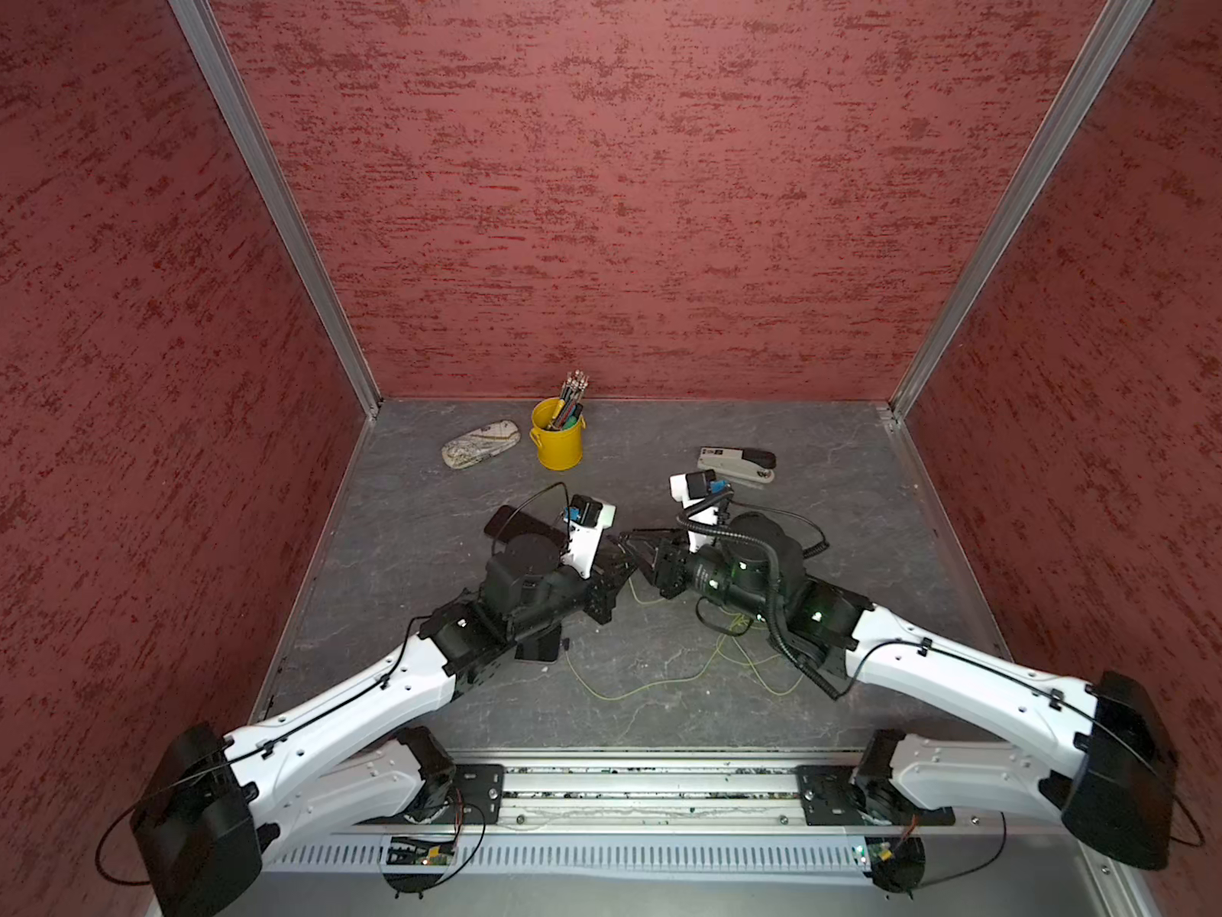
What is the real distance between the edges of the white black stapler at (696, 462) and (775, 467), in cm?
15.3
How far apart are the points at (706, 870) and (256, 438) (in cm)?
90.3
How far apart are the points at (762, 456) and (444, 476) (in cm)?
63.5
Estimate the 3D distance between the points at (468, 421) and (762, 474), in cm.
63.6
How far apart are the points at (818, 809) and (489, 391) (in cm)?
96.8
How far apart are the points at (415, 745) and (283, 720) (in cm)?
24.8
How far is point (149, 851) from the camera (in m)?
0.425
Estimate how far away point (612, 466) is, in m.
1.134
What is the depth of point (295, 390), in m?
0.974
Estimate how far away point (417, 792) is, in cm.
63.3
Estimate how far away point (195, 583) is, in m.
0.743
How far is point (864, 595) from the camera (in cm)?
55.7
